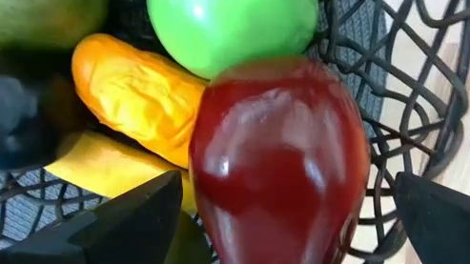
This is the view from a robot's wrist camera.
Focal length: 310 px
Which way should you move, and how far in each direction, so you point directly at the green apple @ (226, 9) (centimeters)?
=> Left 2.4 centimeters, then up 5.9 centimeters
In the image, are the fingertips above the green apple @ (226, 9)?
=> No
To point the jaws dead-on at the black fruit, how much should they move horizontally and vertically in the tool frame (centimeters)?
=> Left 12.4 centimeters, then up 1.7 centimeters
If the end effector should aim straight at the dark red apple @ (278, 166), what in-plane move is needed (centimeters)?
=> Left 0.5 centimeters, then up 1.0 centimeters
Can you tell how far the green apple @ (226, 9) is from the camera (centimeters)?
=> 11.8 centimeters
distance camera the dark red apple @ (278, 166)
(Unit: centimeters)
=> 10.1 centimeters
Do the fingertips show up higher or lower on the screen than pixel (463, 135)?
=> Lower
